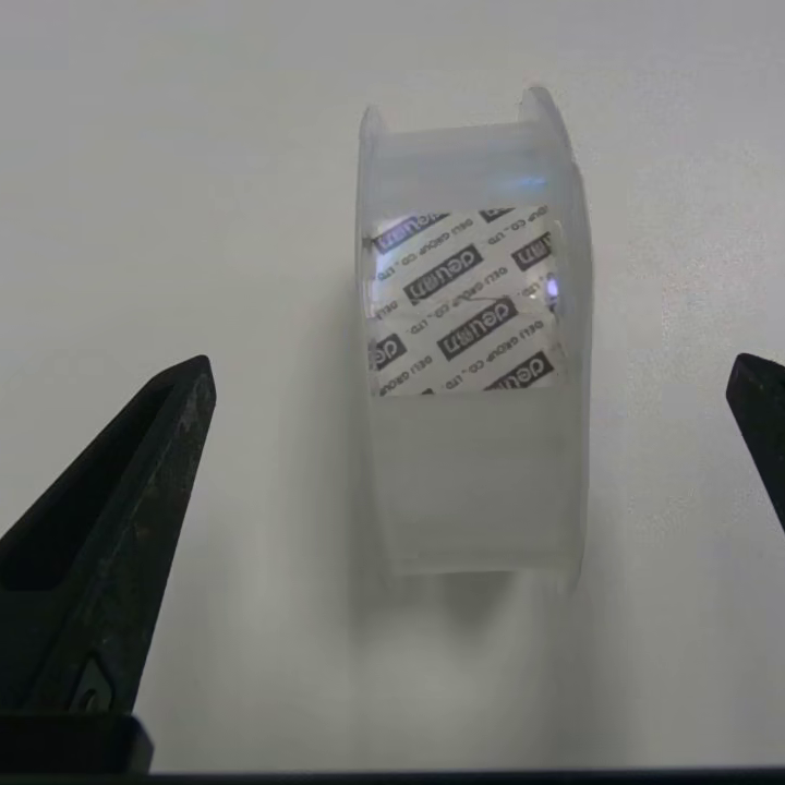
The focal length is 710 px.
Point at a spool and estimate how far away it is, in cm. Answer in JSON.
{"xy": [473, 458], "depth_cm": 12.7}
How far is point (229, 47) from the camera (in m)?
0.247
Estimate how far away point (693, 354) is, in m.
0.207
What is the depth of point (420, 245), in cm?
12.1
